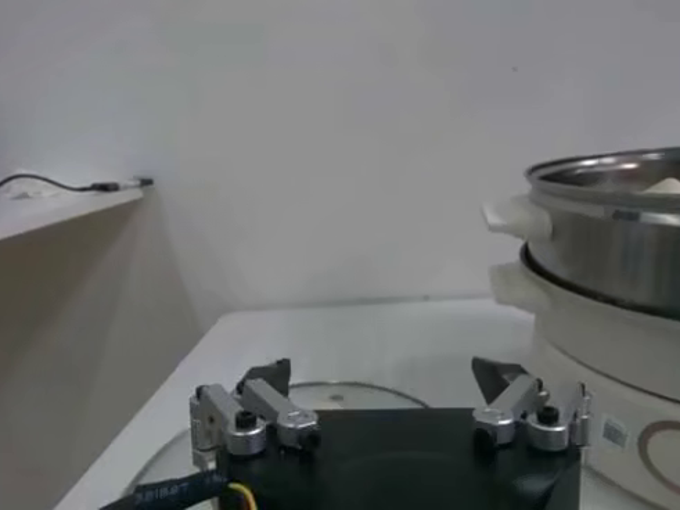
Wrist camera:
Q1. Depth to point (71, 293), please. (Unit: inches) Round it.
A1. 31 inches.

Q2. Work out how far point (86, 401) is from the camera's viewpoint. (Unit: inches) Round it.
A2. 33 inches.

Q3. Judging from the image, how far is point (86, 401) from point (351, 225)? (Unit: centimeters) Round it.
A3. 59 centimeters.

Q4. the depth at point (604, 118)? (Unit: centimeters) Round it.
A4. 60 centimeters.

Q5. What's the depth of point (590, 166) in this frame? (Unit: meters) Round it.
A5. 0.43 meters.

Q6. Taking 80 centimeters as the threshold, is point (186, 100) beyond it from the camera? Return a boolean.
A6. False

